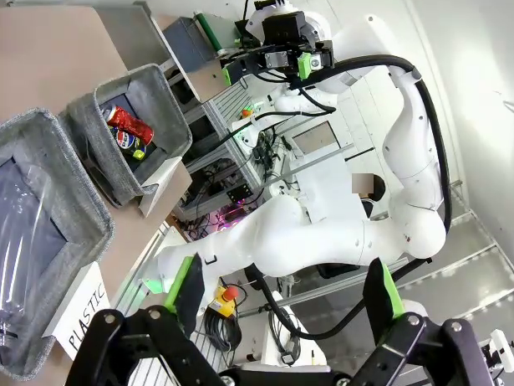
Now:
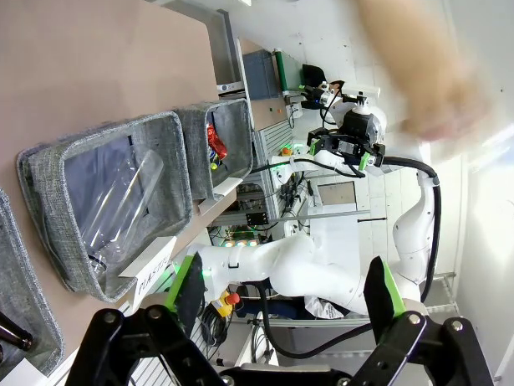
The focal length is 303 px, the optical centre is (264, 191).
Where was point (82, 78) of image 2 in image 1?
out of view
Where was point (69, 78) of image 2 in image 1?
out of view
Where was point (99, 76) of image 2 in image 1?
out of view
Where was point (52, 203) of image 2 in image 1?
out of view
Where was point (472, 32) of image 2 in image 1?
out of view
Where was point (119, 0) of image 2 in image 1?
out of view
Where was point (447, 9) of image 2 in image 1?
out of view
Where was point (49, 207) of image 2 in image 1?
out of view
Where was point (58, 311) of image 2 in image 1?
out of view
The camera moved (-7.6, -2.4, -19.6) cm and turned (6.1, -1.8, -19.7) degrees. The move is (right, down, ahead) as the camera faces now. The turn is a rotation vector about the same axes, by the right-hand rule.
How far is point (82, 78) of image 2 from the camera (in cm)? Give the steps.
Match in image 1: out of view, so can't triangulate
Depth ≈ 43.0 cm
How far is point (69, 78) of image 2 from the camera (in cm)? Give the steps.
Match in image 1: out of view, so can't triangulate
Depth ≈ 40.4 cm
